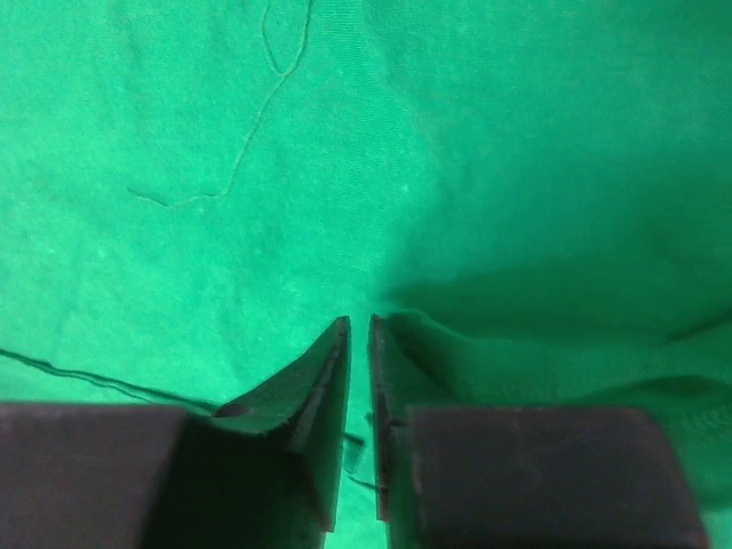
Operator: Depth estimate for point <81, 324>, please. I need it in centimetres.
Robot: Along the camera's viewing axis, point <81, 324> is 24.8 centimetres out.
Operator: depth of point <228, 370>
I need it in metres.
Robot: Point <228, 370> appears at a camera distance of 0.212 metres.
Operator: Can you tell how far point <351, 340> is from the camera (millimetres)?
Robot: The depth of point <351, 340> is 175 millimetres.
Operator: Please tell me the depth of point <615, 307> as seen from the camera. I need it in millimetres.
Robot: The range from the camera to point <615, 307> is 133 millimetres.
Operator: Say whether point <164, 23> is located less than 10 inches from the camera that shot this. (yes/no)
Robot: yes
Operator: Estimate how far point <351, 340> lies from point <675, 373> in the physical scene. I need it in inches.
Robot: Measured in 3D, the distance from point <675, 373> to point <351, 340> is 4.2 inches.
